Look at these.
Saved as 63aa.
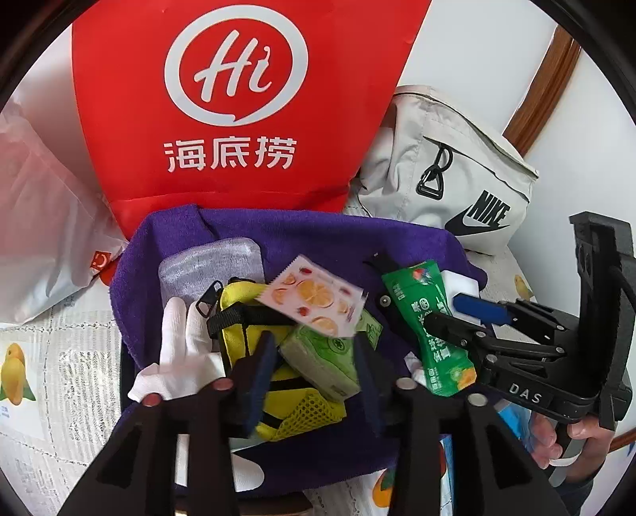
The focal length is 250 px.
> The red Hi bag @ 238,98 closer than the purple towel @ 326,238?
Yes
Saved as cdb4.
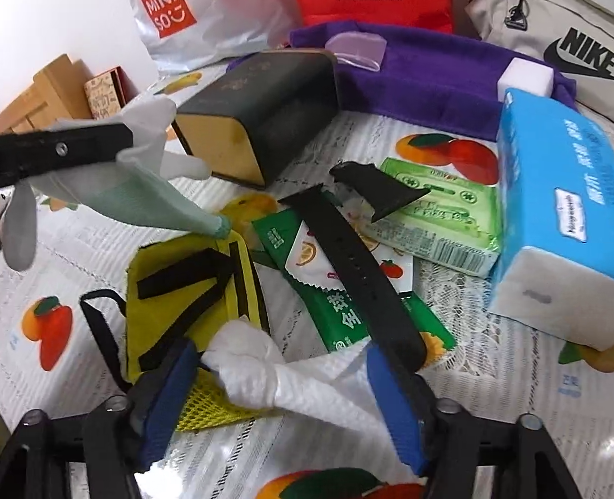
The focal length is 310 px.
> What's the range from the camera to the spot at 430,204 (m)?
0.145 meters
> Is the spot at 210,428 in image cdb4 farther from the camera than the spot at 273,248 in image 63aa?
No
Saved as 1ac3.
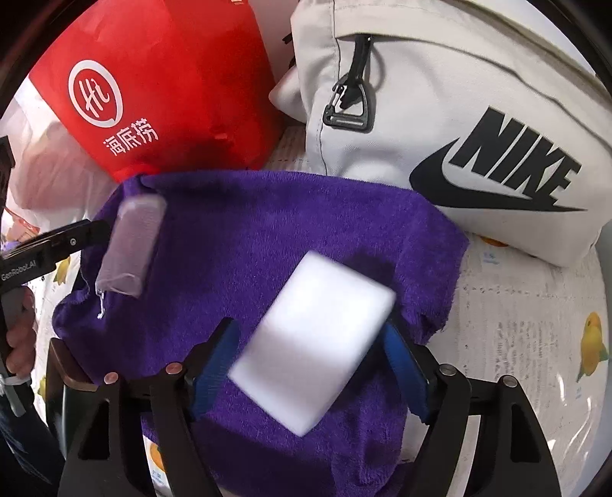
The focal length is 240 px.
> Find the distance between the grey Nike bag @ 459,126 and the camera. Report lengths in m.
0.092 meters
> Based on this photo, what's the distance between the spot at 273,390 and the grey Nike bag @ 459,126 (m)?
0.165 meters
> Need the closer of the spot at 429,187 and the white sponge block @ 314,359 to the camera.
The white sponge block @ 314,359
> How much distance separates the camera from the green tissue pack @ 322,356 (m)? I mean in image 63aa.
0.128 meters
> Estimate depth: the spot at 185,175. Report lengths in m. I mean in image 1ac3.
0.187 meters
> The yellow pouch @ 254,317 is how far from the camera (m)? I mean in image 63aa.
0.142 meters
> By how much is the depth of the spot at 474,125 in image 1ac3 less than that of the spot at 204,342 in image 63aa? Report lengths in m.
0.052 meters
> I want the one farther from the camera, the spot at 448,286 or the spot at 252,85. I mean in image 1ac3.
The spot at 252,85
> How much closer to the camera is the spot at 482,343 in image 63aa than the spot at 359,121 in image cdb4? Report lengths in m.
0.128 meters
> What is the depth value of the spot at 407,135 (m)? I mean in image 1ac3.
0.111 meters
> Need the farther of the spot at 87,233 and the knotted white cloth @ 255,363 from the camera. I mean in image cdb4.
The spot at 87,233
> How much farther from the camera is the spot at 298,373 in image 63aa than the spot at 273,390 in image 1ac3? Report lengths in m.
0.033 meters
